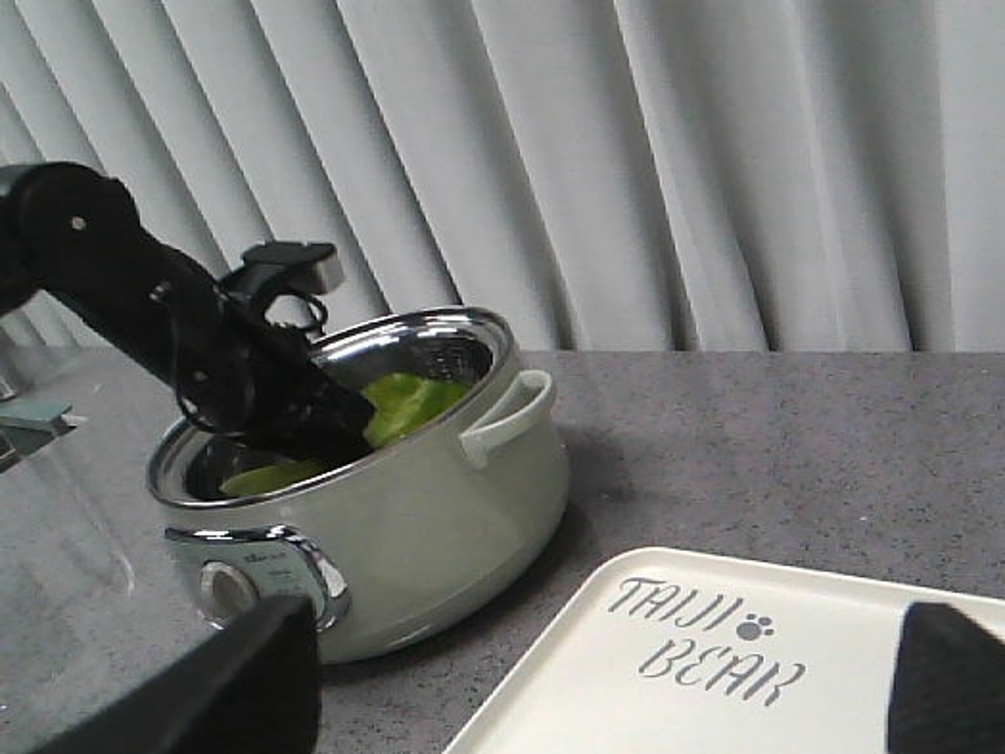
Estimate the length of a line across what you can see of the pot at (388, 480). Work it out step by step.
Actual size ~ 23.1 cm
Endpoints: (189, 580), (553, 398)
Apparent size = sqrt((553 - 189)**2 + (580 - 398)**2) = 407 px
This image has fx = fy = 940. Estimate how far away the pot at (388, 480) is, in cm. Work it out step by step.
Distance = focal length * actual size / apparent size = 940 * 23.1 / 407 = 53.4 cm
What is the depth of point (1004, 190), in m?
0.61
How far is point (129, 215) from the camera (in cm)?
45.5
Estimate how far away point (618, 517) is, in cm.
65.0
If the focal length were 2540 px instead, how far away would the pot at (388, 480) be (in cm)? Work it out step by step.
Distance = focal length * actual size / apparent size = 2540 * 23.1 / 407 = 144.2 cm
